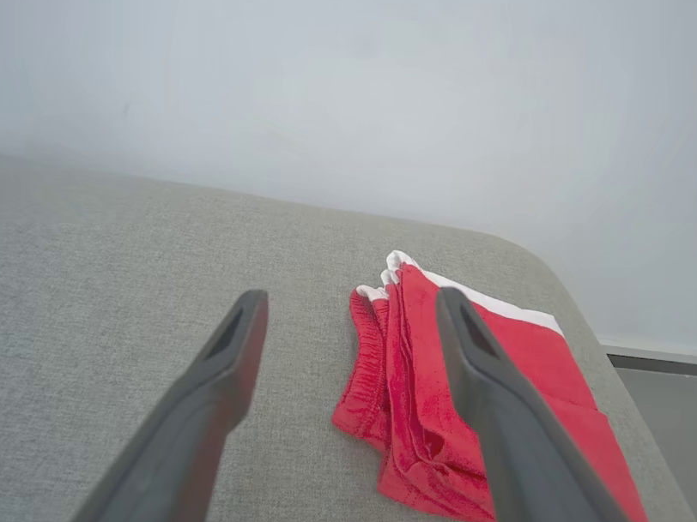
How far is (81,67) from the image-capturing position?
1.516ft

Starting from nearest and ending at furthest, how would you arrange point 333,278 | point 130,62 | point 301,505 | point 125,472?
point 125,472
point 301,505
point 333,278
point 130,62

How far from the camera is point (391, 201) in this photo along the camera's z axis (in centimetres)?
56.0

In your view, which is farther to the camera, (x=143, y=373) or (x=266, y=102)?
(x=266, y=102)

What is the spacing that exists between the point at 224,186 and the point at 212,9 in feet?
0.639

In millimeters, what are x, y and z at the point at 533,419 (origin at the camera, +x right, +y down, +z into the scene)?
(32, 27, 68)

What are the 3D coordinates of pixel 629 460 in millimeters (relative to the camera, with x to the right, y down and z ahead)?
(183, 130, 252)

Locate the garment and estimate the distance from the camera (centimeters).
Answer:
(405, 378), 21.4 centimeters

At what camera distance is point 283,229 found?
14.17 inches

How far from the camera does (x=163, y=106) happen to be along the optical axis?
1.601 ft

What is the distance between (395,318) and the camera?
24.0 cm

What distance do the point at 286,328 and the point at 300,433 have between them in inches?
2.85

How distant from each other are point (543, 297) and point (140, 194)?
370 millimetres

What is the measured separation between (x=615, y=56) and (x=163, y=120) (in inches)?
20.23

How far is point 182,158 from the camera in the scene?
524 mm

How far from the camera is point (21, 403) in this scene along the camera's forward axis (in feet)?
0.643

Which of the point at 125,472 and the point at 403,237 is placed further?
the point at 403,237

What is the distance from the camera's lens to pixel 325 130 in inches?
19.87
